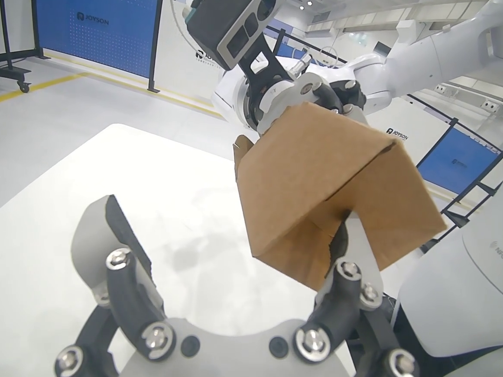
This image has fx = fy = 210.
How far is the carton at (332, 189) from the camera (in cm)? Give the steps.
Real span ≈ 7.9 cm
Edges: (248, 237), (405, 149)
Apparent span = √((405 - 248)² + (237 - 149)²) = 180 px
Distance = focal length · real span / apparent span = 210 · 7.9 / 180 = 9.2 cm
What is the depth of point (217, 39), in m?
0.129
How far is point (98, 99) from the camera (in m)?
2.103
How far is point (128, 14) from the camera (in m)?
2.289
